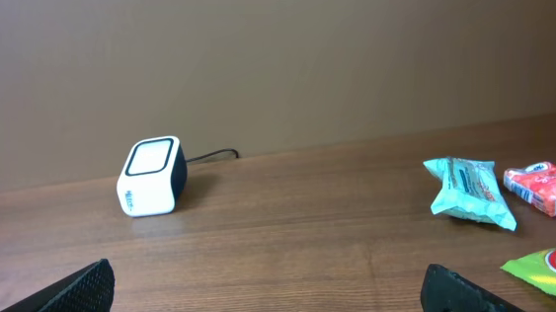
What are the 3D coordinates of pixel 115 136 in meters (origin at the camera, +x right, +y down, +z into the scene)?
(-0.330, -0.039, 0.636)

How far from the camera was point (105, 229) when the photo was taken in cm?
48.5

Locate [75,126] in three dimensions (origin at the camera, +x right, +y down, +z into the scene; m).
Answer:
(-0.407, -0.059, 0.628)

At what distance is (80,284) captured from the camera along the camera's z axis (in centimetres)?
7.7

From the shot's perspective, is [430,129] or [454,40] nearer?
[454,40]

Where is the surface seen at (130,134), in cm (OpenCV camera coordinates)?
(-29.6, -4.3, 63.4)

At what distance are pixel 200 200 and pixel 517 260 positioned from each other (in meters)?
0.412

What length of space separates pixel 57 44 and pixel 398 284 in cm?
65.5

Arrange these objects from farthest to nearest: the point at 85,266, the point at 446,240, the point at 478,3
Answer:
the point at 478,3, the point at 85,266, the point at 446,240

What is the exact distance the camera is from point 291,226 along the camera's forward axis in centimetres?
41.9

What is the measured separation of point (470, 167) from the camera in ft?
1.366

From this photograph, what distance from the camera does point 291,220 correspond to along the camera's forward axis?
1.413ft

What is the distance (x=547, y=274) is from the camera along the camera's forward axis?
11.03 inches

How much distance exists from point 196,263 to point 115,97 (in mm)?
389

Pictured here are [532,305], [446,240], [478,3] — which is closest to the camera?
[532,305]

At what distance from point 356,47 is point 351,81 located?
5.8 cm

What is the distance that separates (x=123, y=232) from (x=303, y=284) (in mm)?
295

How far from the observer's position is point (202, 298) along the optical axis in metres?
0.331

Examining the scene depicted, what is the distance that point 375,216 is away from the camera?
0.411 meters

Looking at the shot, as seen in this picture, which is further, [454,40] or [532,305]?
[454,40]

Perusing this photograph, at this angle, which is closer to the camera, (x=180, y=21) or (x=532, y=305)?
(x=532, y=305)

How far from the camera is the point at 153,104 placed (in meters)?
0.607

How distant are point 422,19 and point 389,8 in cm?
5.9
